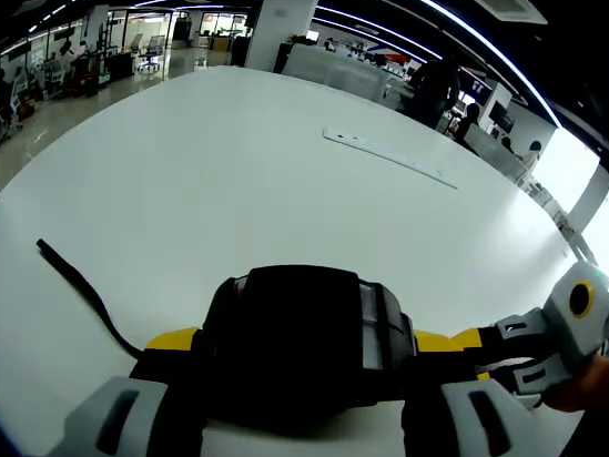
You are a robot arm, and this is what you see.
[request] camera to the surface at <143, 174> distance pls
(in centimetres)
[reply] 19.7 cm
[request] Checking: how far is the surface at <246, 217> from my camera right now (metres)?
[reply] 0.195 m
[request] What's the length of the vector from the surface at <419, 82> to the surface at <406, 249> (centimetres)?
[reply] 268.0 cm
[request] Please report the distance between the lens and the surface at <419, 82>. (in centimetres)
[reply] 199.2 cm
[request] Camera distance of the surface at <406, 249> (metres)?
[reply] 0.222 m
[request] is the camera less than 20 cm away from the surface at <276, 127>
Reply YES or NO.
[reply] NO
